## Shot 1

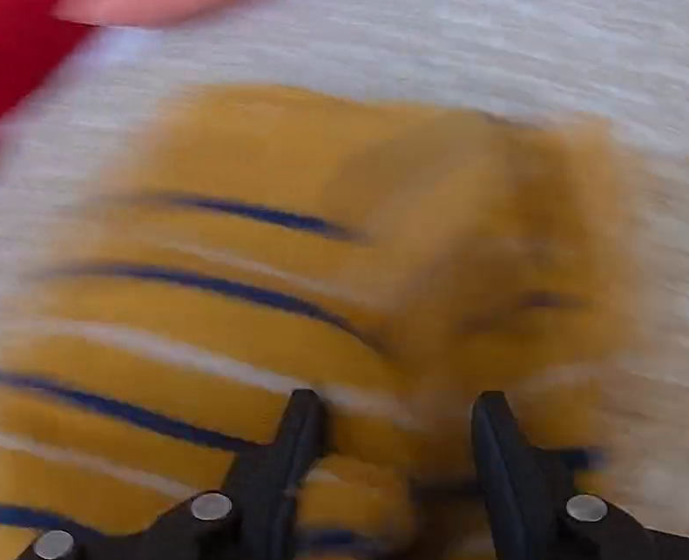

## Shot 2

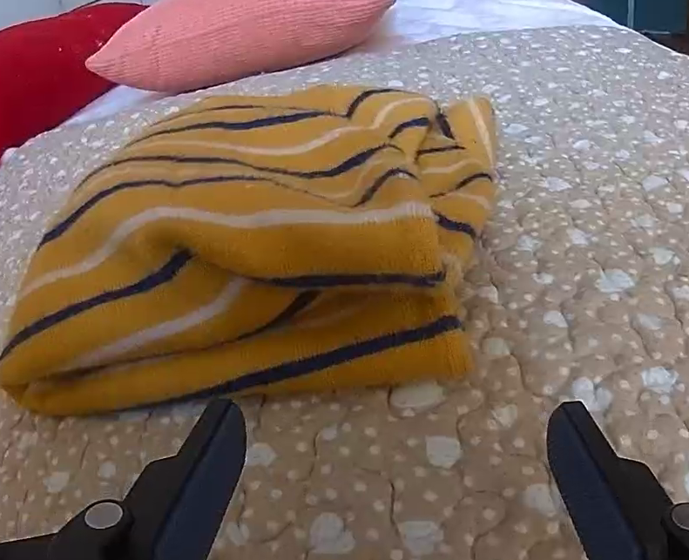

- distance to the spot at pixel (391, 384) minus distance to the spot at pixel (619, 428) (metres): 0.041
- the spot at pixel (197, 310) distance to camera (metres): 0.183
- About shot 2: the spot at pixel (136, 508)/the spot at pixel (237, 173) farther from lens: spot at pixel (237, 173)
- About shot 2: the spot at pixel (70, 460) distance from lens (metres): 0.183
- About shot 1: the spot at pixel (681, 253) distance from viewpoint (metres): 0.173
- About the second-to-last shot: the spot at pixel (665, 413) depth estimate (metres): 0.143
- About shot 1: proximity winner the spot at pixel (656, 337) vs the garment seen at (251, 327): garment seen at (251, 327)
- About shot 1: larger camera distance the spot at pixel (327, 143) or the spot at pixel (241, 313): spot at pixel (327, 143)
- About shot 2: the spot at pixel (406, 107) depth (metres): 0.268
